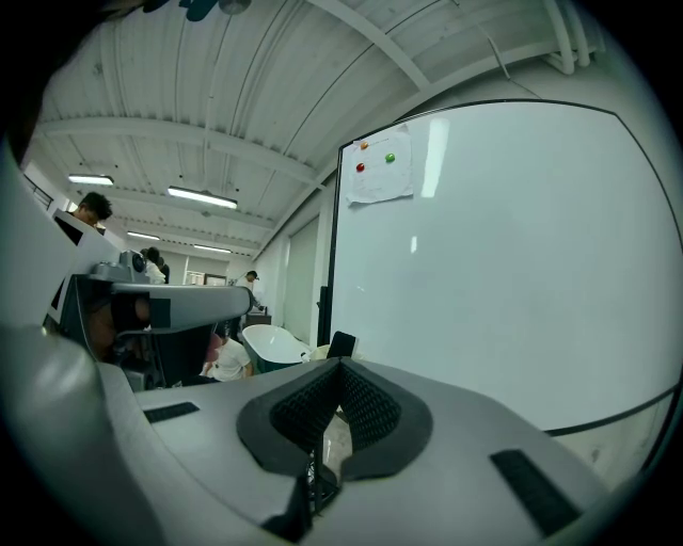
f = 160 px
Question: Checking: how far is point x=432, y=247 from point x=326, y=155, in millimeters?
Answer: approximately 2166 mm

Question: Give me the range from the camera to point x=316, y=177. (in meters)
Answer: approximately 2.031 m

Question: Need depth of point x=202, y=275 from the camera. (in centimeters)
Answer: approximately 389.9 cm

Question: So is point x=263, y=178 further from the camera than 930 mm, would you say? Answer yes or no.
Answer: yes

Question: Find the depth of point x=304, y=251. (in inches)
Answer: approximately 115.5 in

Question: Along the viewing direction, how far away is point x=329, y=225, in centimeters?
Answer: approximately 205.8 cm

